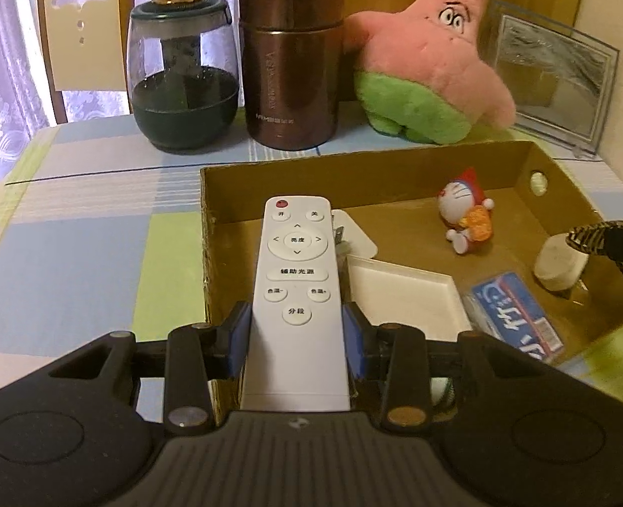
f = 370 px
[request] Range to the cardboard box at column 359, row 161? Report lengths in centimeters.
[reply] 30.4 centimeters
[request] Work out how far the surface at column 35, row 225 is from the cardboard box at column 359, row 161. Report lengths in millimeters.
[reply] 321 millimeters
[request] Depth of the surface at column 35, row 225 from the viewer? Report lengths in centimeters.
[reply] 30.0 centimeters
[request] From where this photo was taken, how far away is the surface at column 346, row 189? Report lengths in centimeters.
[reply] 32.3 centimeters
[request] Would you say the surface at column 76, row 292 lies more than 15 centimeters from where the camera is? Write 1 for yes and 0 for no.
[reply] 1
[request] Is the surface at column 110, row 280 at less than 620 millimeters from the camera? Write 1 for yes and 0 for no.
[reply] 1
